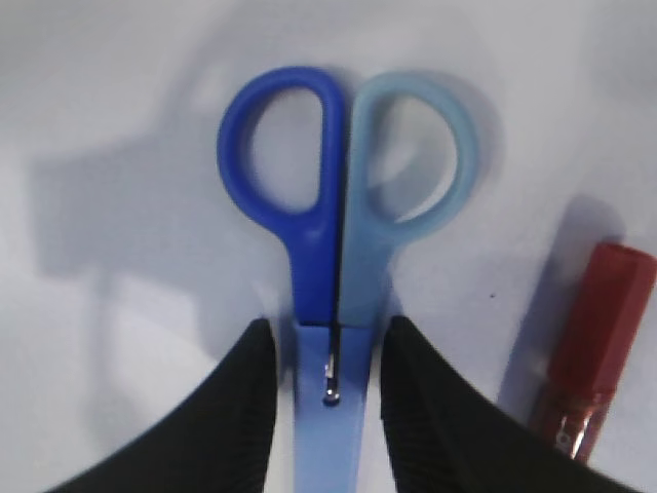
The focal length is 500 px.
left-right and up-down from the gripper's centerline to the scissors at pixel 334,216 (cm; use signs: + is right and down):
+0, -3
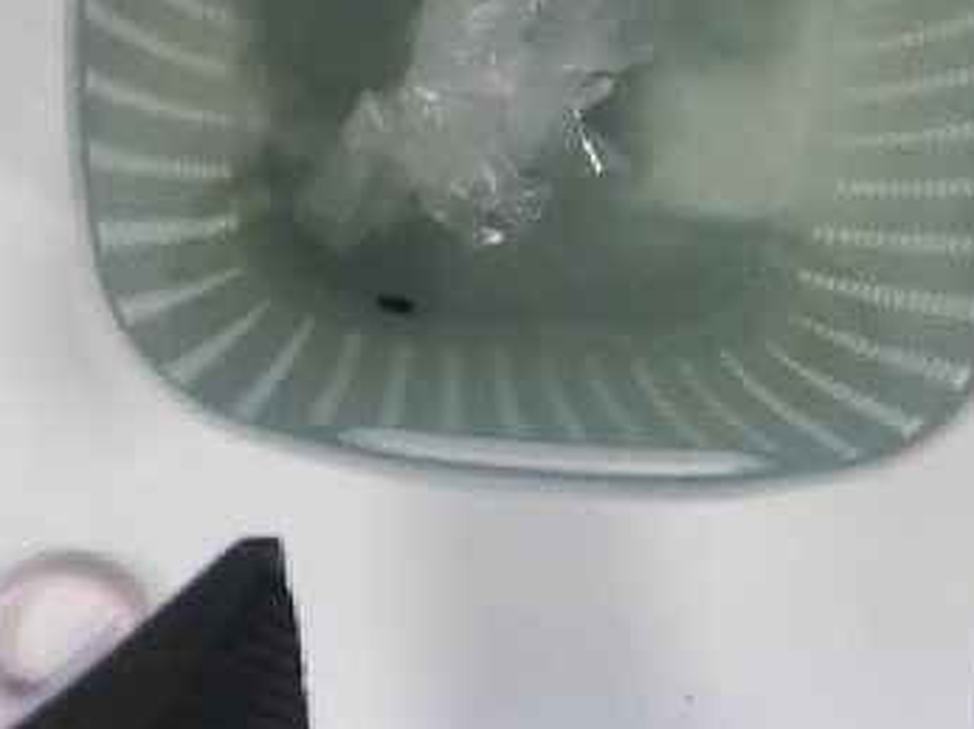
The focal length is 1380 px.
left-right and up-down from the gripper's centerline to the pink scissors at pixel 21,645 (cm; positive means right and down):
-12, +11
